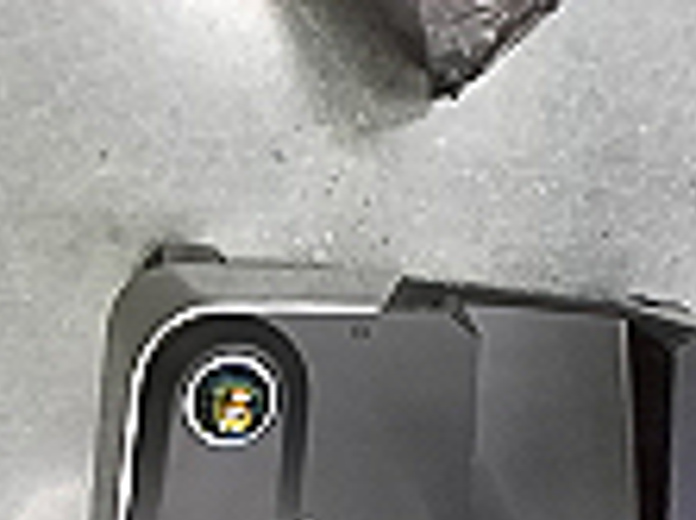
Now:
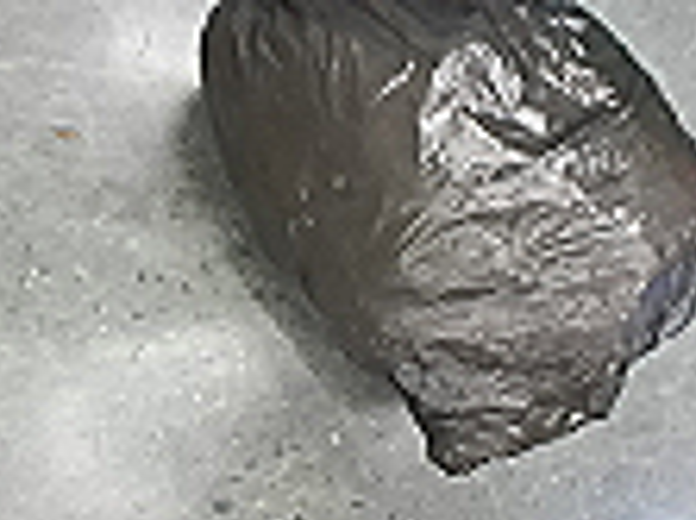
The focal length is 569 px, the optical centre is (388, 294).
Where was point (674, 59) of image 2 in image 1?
out of view
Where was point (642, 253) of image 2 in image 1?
out of view
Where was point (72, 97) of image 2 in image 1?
out of view
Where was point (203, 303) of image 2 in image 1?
out of view
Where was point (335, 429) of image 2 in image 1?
[359, 109]
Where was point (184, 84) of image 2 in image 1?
out of view
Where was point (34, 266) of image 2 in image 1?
out of view
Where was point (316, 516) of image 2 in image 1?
[347, 176]
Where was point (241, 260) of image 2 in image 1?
out of view
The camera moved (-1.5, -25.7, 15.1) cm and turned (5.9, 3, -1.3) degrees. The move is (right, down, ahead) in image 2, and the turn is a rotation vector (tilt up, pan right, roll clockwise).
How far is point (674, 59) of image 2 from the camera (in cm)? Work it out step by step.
Match in image 1: out of view, so can't triangulate
Depth by eye: about 67.6 cm
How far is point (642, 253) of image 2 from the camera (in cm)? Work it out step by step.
Match in image 1: out of view, so can't triangulate
Depth by eye: about 31.7 cm
